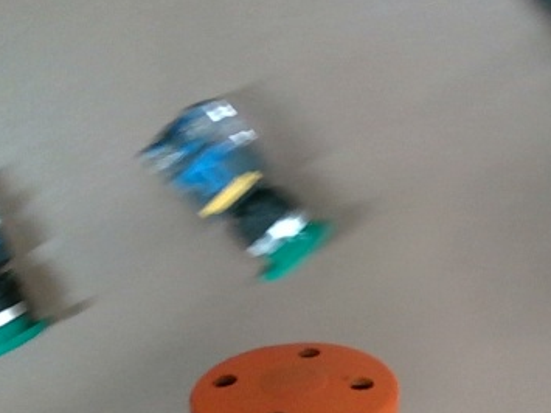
From the camera, how far is the point at (x=252, y=36)?
a) 18 centimeters
b) 27 centimeters
Answer: b) 27 centimeters
Need depth of the point at (x=166, y=159) from the camera.
a) 44 centimeters
b) 138 centimeters
c) 25 centimeters
d) 78 centimeters
Answer: c) 25 centimeters
What's the camera's distance to the point at (x=143, y=376)?
a) 92 centimeters
b) 32 centimeters
c) 54 centimeters
d) 19 centimeters
Answer: b) 32 centimeters
What is the distance between the camera and the point at (x=410, y=193)?
a) 27 centimeters
b) 116 centimeters
c) 13 centimeters
d) 56 centimeters
Answer: a) 27 centimeters
For this image, determine the depth of the point at (x=146, y=370).
a) 31 centimeters
b) 46 centimeters
c) 66 centimeters
d) 22 centimeters
Answer: a) 31 centimeters
Checking: how far is the point at (x=143, y=376) from the point at (x=410, y=193)?
a) 24 centimeters
b) 17 centimeters
Answer: b) 17 centimeters
How far is the point at (x=176, y=294) from where the picture was taken?
a) 30 centimeters
b) 14 centimeters
c) 20 centimeters
Answer: a) 30 centimeters
